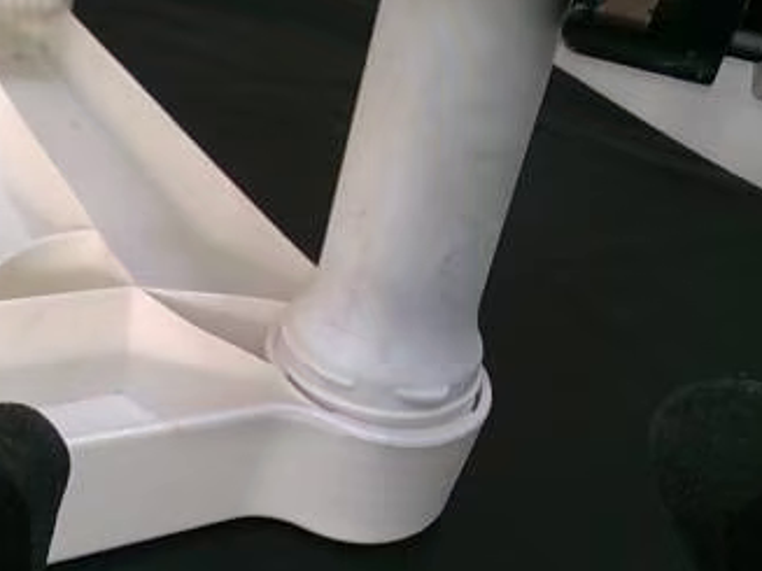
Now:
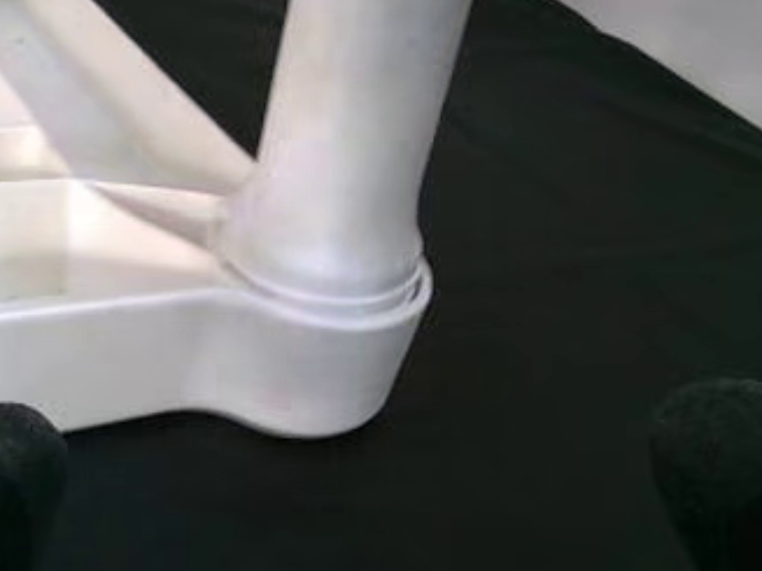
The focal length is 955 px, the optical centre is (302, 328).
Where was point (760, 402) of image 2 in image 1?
on the gripper
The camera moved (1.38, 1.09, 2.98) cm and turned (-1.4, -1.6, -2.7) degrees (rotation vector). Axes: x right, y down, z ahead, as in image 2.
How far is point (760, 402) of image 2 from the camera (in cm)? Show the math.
Match in image 1: it moves with the camera, so can't triangulate
Estimated depth ≈ 9.0 cm
